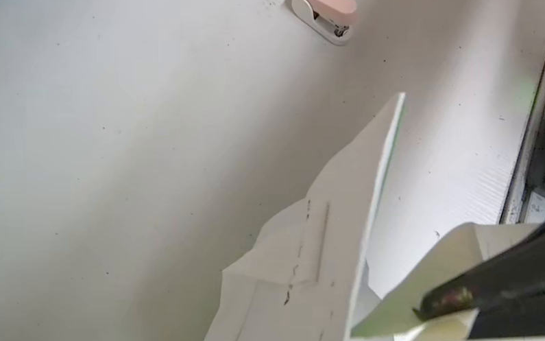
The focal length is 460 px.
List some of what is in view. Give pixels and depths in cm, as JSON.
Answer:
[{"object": "small pink-and-white plastic stapler", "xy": [325, 10], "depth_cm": 43.3}]

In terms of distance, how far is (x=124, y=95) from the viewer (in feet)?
1.364

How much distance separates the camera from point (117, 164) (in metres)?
0.393

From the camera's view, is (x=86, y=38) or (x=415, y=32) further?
(x=415, y=32)

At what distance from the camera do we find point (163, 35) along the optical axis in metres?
0.440

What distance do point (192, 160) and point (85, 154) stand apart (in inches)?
3.18

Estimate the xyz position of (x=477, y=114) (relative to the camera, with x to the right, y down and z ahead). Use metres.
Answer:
(0.208, -0.053, 0.431)

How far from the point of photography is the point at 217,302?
1.166 feet

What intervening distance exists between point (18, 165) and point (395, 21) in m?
0.358

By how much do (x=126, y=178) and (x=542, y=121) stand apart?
1.285ft

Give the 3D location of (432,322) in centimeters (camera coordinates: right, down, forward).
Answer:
(4.2, 3.6, 11.5)

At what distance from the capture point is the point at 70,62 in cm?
42.4

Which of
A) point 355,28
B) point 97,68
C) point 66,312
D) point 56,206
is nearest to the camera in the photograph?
point 66,312

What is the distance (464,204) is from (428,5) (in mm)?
217

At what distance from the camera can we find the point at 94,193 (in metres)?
0.384

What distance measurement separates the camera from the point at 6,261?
1.190ft

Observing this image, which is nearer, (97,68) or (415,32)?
(97,68)

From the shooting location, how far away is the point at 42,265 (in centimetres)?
36.3
